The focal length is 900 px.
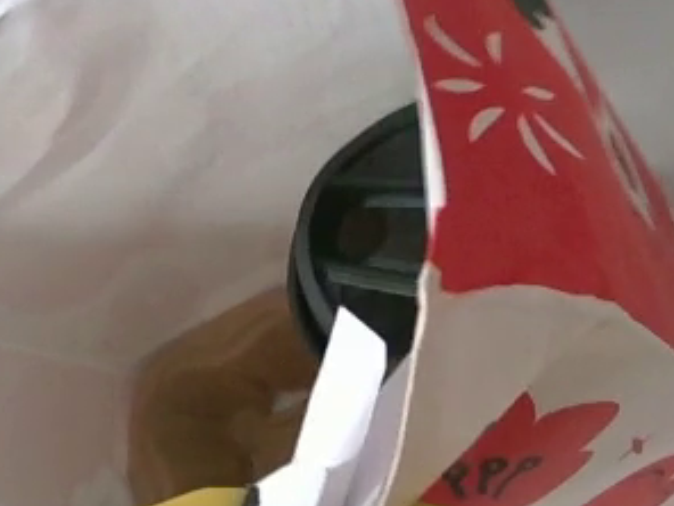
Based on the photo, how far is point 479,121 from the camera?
0.276 feet

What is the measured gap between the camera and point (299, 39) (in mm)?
231

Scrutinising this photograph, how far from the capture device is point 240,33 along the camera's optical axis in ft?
0.736

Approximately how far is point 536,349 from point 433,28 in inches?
1.23

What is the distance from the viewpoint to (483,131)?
8.4cm

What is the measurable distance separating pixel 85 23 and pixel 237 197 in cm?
8.9

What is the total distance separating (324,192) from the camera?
0.226 m

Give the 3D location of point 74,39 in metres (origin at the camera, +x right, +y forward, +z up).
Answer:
(-0.062, 0.205, 0.050)

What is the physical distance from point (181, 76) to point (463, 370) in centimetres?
17.3

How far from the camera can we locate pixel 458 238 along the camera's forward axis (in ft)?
0.237

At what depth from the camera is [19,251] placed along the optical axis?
25.6cm

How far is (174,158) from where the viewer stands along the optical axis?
0.255 meters

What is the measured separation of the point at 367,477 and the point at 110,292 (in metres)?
0.228

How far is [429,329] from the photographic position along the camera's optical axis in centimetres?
6.7

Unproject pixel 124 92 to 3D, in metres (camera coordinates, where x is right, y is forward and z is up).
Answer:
(-0.055, 0.226, 0.041)

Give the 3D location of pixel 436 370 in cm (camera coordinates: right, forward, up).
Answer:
(0.8, 7.1, -0.9)
